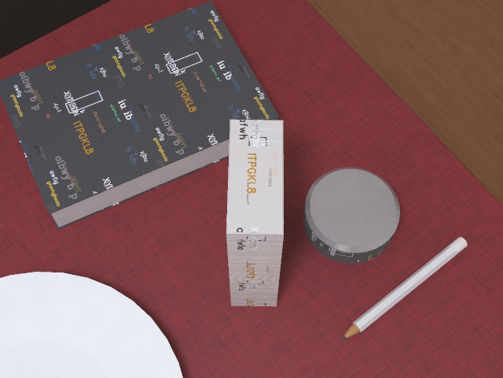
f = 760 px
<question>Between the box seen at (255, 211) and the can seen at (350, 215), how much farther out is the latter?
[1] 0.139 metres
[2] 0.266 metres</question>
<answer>1</answer>
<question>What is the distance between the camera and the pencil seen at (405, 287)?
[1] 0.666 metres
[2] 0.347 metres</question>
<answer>1</answer>
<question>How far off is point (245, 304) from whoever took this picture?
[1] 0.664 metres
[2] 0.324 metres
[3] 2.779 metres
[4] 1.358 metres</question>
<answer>1</answer>
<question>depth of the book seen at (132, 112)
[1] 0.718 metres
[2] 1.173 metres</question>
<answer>1</answer>
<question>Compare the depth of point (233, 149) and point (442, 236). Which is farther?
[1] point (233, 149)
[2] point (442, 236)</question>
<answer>2</answer>
